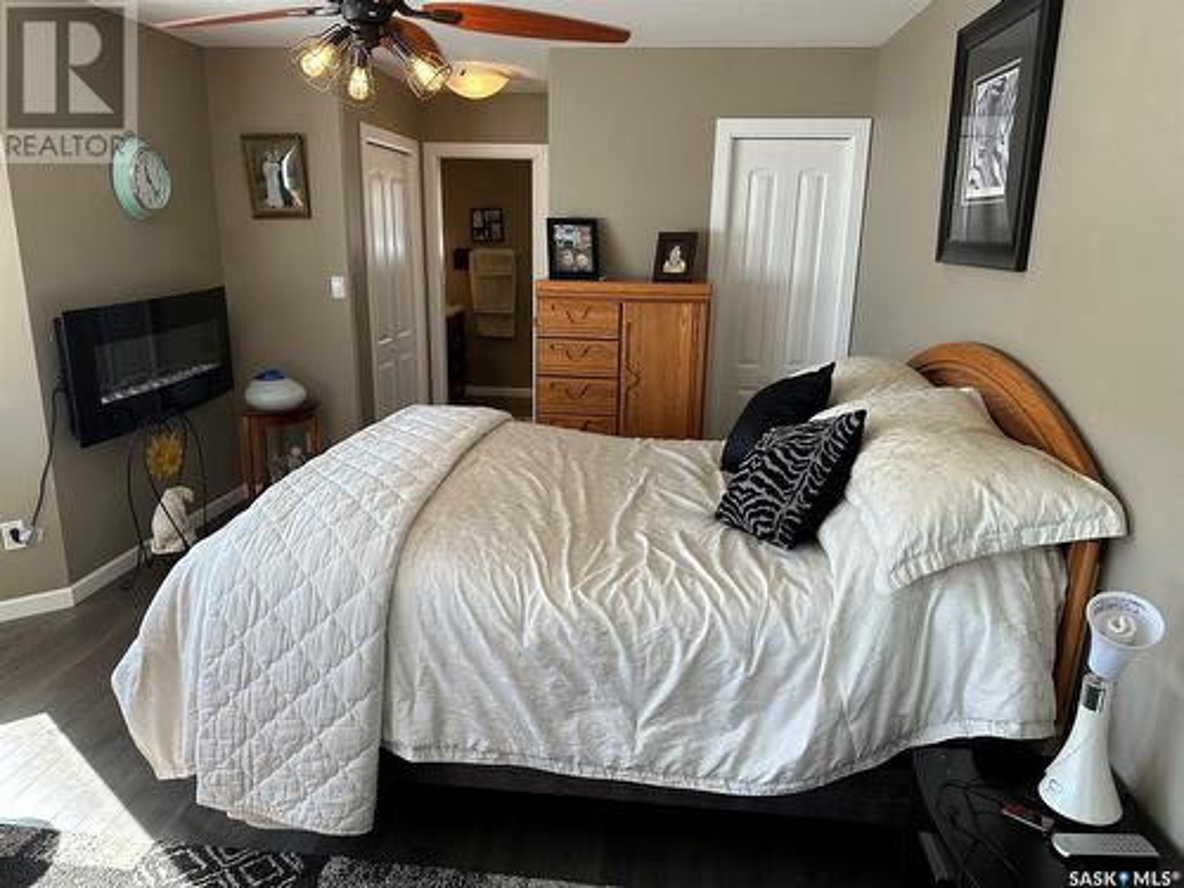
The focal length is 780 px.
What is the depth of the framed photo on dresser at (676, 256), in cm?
389.8
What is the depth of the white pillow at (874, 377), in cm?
251.8
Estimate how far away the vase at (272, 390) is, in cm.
393.2
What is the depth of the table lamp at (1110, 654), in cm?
132.3
